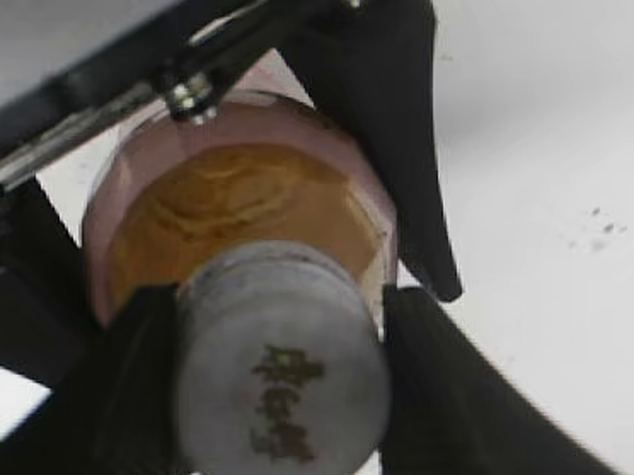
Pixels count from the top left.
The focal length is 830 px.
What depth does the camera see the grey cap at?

10.2 centimeters

